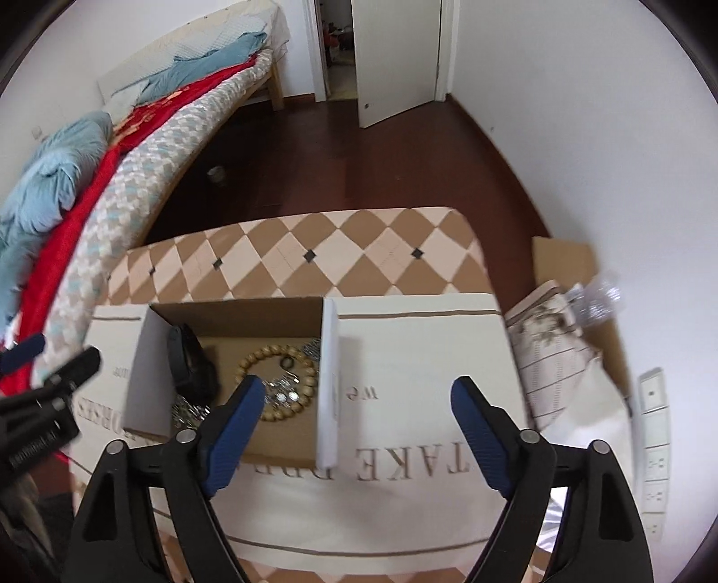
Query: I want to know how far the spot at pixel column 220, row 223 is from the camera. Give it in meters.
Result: around 0.999 m
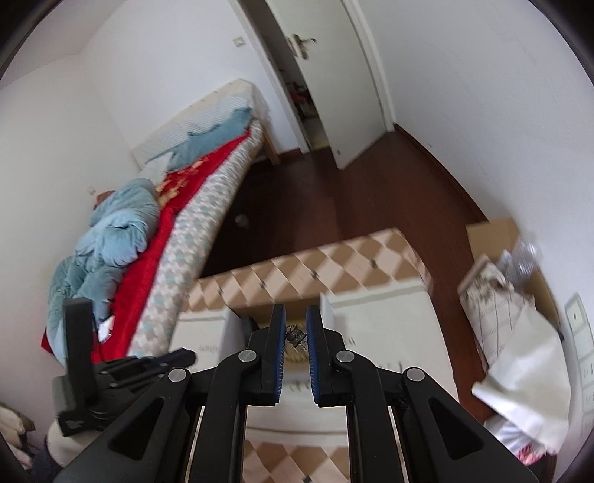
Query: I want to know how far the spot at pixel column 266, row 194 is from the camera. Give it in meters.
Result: around 1.785 m
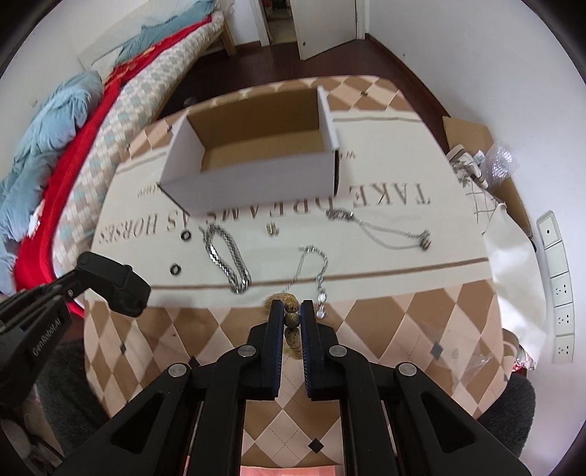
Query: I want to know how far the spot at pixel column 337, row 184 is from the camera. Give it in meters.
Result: around 0.220 m
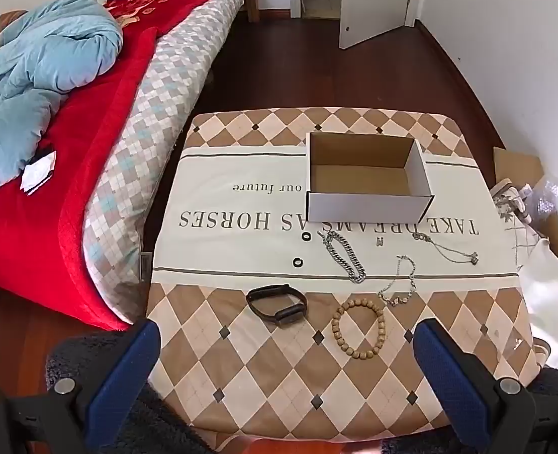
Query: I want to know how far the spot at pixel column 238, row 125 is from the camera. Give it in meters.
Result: around 0.582 m
